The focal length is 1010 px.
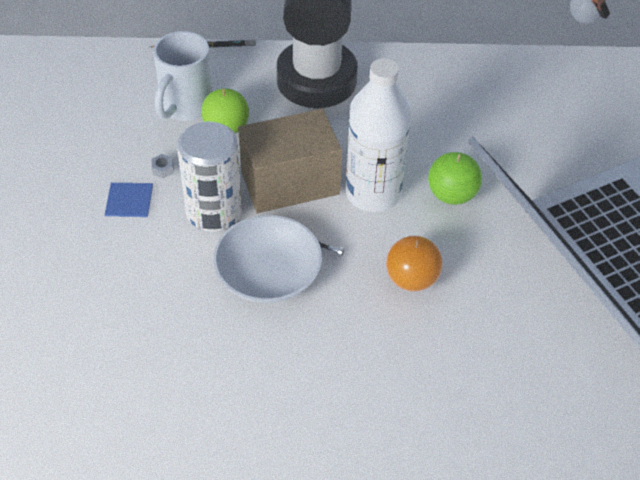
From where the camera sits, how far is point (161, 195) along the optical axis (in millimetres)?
1214

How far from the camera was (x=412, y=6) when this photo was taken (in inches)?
97.16

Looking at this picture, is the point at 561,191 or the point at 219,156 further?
the point at 561,191

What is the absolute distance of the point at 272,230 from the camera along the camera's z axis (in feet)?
3.816

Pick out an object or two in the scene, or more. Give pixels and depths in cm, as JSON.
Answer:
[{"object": "mug", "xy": [185, 81], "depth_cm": 124.3}, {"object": "bowl", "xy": [267, 258], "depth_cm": 115.2}]

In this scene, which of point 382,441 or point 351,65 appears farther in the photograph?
point 351,65

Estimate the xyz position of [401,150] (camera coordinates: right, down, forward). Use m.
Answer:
(0.092, -0.101, 1.138)

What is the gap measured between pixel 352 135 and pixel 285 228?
0.132 metres

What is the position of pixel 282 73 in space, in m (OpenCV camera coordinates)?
(-0.048, -0.215, 1.303)

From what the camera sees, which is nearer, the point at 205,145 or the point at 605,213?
the point at 205,145

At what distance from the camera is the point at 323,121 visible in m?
1.187

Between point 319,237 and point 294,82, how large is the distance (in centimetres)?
23.2

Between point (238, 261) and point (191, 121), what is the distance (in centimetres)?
24.1

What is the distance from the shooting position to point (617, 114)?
131.6 cm

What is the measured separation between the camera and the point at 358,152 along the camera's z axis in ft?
3.733

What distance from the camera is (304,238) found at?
1150 millimetres

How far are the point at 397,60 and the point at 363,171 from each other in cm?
28.1

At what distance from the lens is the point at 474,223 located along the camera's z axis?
1195mm
